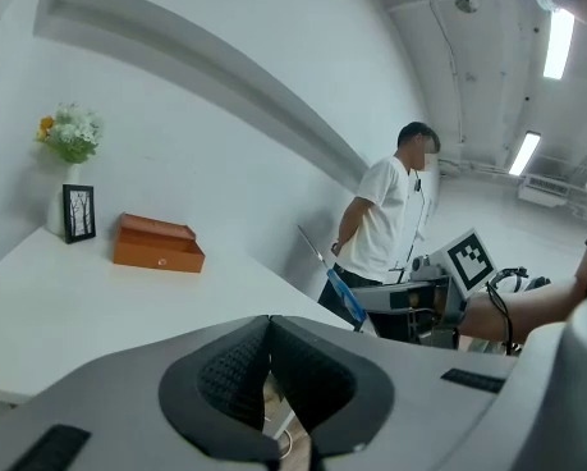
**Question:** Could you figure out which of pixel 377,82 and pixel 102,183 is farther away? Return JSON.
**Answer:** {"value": "pixel 377,82"}

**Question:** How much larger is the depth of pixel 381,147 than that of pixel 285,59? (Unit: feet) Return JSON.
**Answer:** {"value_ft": 3.0}

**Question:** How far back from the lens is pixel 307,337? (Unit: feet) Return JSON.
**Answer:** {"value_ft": 0.3}

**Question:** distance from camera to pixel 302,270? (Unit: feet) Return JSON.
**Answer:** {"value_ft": 5.1}

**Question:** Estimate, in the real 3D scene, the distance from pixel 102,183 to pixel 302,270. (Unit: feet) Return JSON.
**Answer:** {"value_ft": 4.6}

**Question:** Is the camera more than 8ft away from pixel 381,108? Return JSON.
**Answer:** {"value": false}

